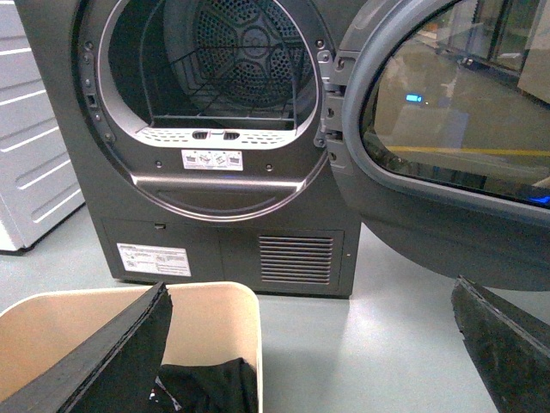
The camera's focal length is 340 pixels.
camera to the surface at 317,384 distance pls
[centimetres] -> roughly 61.0 centimetres
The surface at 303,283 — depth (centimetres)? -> roughly 77.9 centimetres
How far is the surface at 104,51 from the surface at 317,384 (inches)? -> roughly 27.3 inches
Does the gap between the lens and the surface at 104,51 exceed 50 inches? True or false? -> false
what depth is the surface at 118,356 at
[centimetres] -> roughly 7.2 centimetres
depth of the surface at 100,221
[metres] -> roughly 0.760 metres
